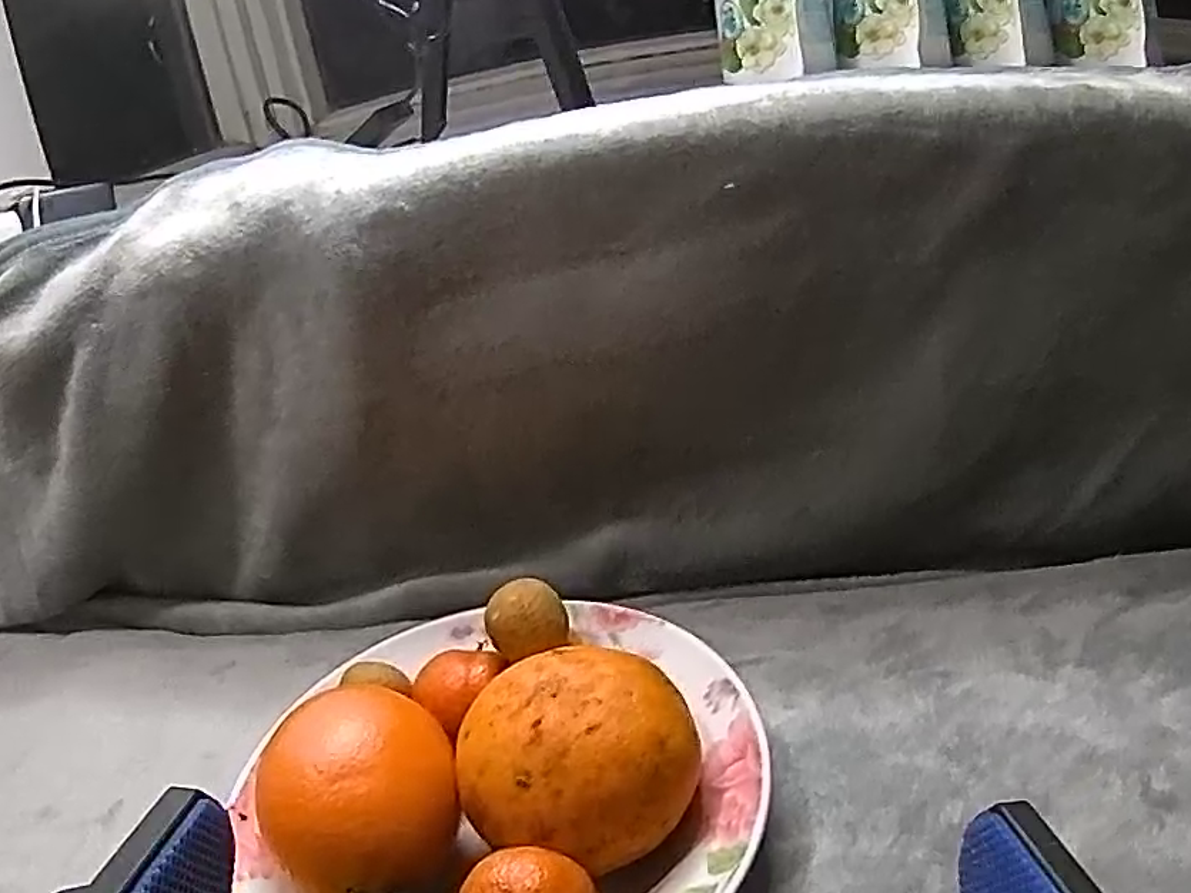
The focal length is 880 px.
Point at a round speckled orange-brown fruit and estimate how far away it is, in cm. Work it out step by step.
Location: (581, 756)
Edges: (464, 722), (695, 787)
Span in the image = sqrt((695 - 464)^2 + (787 - 722)^2) = 240 px
Real span ≈ 6.8 cm
Distance from the camera = focal length * real span / span in the image = 880 * 6.8 / 240 = 24.9 cm
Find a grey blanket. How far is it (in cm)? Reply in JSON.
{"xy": [835, 324], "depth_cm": 30.2}
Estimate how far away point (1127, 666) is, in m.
0.272
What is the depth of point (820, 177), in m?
0.274
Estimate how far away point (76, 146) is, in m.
0.751
